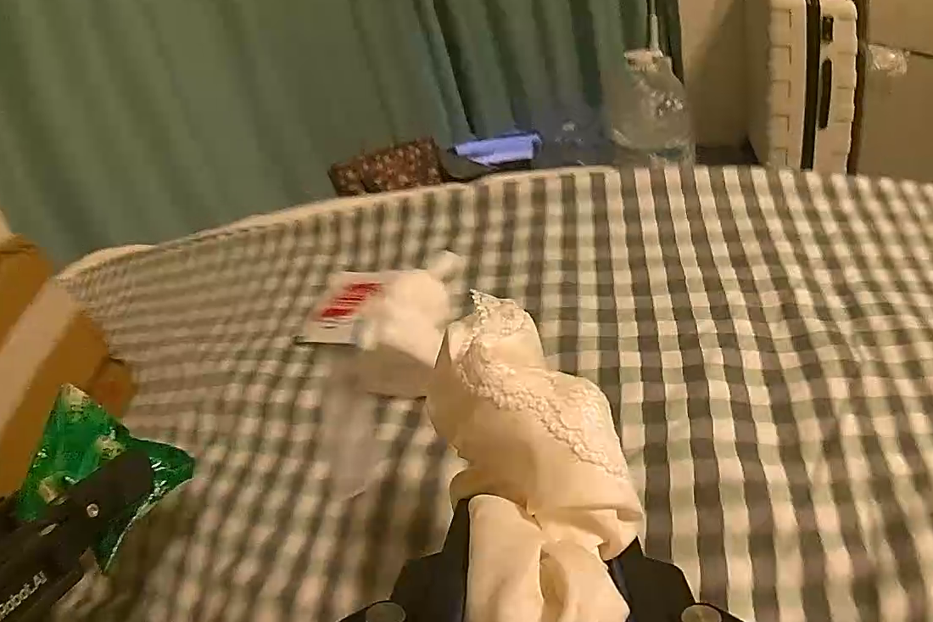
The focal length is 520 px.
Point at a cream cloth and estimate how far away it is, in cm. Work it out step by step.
Location: (553, 507)
Edge pixels: (471, 522), (637, 499)
Apparent size = sqrt((637 - 471)**2 + (522 - 499)**2) = 168 px
True size ~ 3.3 cm
Distance = focal length * true size / apparent size = 520 * 3.3 / 168 = 10.2 cm
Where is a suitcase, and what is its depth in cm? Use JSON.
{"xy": [803, 36], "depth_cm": 101.2}
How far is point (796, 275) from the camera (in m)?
0.245
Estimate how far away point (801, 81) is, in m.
1.109
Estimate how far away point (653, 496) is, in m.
0.184
